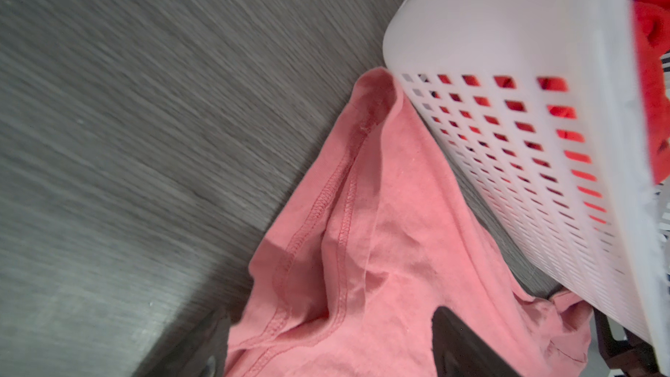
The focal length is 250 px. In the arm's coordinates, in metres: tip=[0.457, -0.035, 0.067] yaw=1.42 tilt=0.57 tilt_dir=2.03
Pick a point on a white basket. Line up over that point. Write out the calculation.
White basket: pixel (562, 172)
Spot straight below the gripper: (283, 269)
Error right in the picture ≈ 0.099 m
Error up in the picture ≈ 0.053 m
Picture right, in the arm's axes = (cos(yaw), sin(yaw)) = (cos(1.42), sin(1.42)) = (0.150, 0.989)
Picture up, in the arm's axes = (-sin(yaw), cos(yaw)) = (-0.989, 0.150)
Move = error right * picture right + error up * picture up = 0.099 * (0.150, 0.989) + 0.053 * (-0.989, 0.150) = (-0.038, 0.106) m
Target = tip + move = (0.457, -0.035) + (-0.038, 0.106) = (0.419, 0.071) m
Distance to move = sqrt((-0.038)^2 + 0.106^2) = 0.113 m
Lined up before the move (within 0.02 m)? 0.113 >= 0.02, so no
